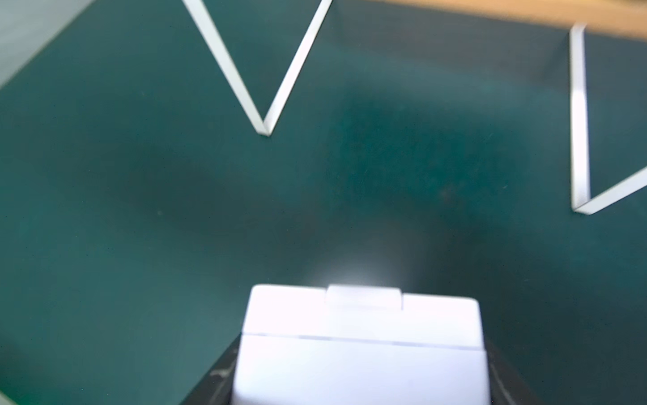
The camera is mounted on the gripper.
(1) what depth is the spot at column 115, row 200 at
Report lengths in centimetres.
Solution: 30.3
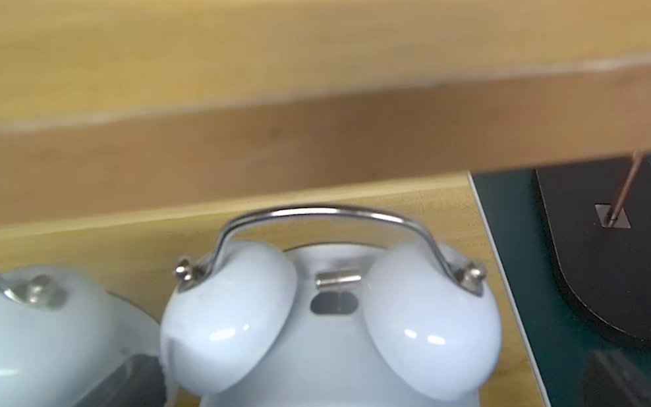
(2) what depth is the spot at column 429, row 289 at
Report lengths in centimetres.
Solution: 10.8
